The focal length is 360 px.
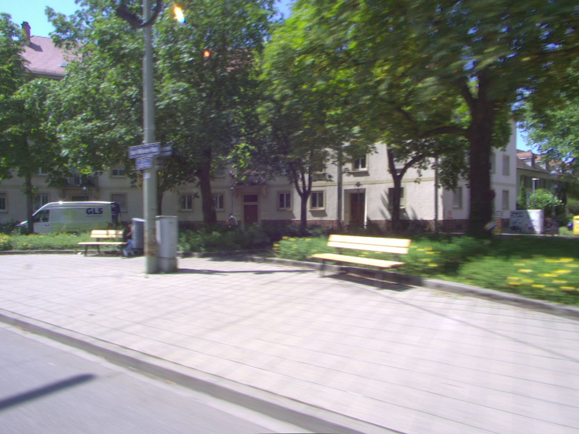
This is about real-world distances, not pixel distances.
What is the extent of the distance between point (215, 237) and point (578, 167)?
4056 cm

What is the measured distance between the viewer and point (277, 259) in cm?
963

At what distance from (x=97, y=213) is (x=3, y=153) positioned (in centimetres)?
623

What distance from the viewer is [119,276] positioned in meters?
8.46

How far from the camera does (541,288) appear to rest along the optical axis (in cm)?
472

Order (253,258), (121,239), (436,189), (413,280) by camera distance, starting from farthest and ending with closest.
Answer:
(436,189) → (121,239) → (253,258) → (413,280)

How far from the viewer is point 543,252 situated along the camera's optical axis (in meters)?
6.42

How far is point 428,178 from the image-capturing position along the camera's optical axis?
26352 mm

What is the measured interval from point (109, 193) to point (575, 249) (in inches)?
1336

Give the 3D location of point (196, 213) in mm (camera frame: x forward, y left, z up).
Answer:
(33216, 8659, 311)

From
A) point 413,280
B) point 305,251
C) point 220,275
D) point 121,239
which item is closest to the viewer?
point 413,280

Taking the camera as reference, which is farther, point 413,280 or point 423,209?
point 423,209

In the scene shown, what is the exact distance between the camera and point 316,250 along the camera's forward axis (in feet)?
29.1

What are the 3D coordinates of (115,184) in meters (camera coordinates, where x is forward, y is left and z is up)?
(32.79, 15.87, 2.80)

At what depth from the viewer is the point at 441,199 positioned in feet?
84.7

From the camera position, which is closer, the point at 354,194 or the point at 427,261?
the point at 427,261

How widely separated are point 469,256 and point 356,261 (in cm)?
266

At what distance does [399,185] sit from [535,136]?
22932mm

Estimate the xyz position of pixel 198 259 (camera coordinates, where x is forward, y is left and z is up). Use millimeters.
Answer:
(10863, 2764, -1255)

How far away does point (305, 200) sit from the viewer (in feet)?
89.6

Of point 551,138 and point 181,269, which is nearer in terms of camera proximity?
point 181,269

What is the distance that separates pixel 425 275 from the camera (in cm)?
661

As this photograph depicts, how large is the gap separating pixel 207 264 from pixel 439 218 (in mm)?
20870
